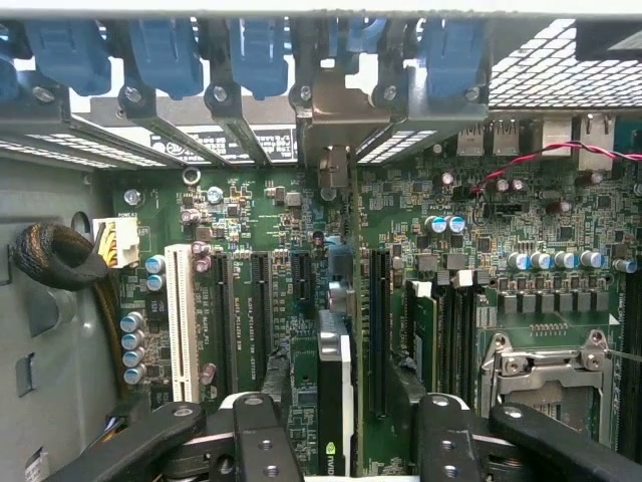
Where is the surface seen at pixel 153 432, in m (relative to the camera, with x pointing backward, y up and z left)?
(-0.086, -0.041, 0.037)

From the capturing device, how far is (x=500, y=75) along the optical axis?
0.128 meters

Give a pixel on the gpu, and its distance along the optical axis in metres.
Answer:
(335, 401), 0.142 metres

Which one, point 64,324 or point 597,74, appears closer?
point 597,74

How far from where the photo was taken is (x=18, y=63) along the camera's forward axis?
8.8cm

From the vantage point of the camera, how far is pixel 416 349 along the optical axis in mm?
202

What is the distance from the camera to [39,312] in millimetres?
154

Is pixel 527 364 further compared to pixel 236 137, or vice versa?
pixel 527 364

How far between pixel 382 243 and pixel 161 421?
0.144m

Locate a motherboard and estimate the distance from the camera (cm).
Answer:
(480,211), 21.0 cm

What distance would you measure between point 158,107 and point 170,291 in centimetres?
11.9

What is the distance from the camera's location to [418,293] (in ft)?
0.634

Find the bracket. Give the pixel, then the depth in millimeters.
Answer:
(331,119), 97 millimeters

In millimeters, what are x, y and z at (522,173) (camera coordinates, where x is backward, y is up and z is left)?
(-209, 39, -107)

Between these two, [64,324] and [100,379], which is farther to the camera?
[100,379]

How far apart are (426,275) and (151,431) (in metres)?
0.160

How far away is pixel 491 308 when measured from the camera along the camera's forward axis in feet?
0.706

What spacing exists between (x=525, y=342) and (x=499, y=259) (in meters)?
0.050

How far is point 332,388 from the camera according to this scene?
0.467 feet

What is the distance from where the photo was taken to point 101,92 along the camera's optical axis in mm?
89
